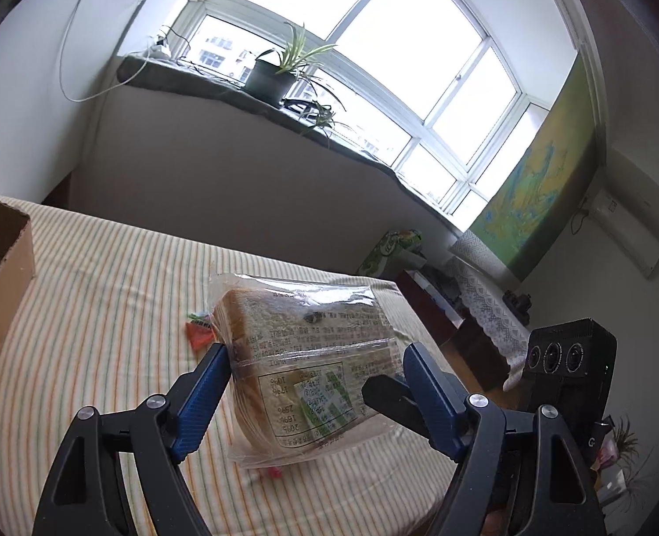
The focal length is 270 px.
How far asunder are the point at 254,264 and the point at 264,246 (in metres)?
0.517

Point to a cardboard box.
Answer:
[4,262]

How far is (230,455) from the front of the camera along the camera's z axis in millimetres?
164

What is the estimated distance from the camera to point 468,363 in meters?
1.310

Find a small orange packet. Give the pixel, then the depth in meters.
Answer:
[199, 331], 0.234 meters

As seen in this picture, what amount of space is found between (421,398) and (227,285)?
0.094 m

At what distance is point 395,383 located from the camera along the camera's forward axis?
12.2 cm

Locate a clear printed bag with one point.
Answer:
(311, 360)

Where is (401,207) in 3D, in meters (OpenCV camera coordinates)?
(0.284, -0.237, 1.017)

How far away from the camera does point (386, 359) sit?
0.153m

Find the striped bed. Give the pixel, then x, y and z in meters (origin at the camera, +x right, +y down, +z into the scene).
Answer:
(105,289), at (-0.223, 0.020, 0.200)

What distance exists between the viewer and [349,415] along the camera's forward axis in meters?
0.123

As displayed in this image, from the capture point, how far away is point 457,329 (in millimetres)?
868

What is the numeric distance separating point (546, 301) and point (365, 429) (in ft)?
8.550

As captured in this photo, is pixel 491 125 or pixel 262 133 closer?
pixel 262 133

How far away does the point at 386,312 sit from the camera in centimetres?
50.4

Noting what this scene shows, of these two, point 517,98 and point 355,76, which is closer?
point 355,76

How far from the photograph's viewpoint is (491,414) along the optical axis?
6.3 centimetres

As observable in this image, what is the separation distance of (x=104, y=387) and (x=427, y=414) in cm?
22.1

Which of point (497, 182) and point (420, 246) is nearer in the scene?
point (420, 246)

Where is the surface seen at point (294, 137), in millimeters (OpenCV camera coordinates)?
(-95, -364, 690)
